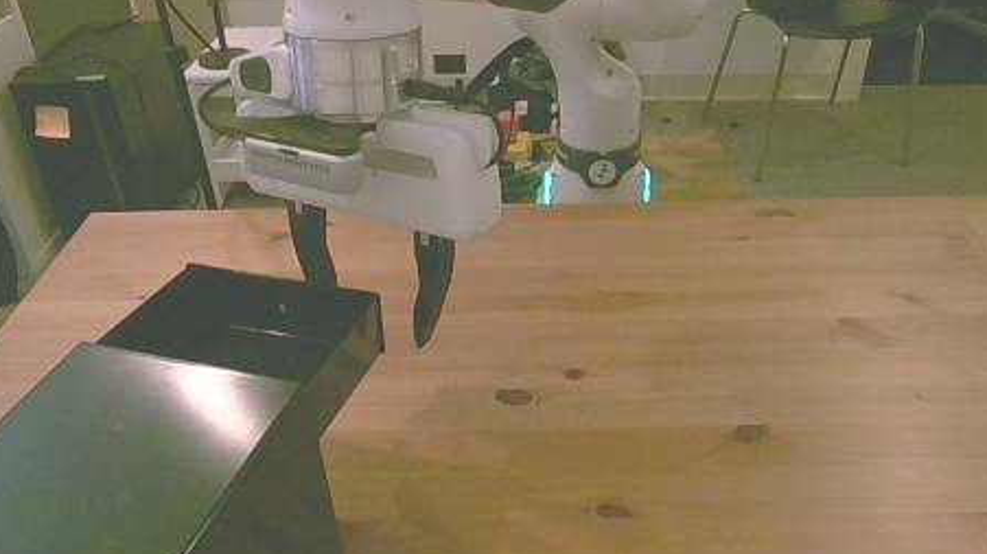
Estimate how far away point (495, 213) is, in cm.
54.5
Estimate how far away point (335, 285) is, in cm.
65.2
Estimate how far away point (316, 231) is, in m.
0.617
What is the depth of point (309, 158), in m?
0.580
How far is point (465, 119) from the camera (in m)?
0.521
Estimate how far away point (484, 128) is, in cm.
51.7
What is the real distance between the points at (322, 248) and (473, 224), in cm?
14.7
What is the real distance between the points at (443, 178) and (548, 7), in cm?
13.2
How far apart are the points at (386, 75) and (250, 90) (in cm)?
10.4
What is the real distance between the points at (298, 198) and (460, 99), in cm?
15.3
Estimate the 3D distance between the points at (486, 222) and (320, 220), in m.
0.144
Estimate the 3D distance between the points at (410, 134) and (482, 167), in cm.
4.9
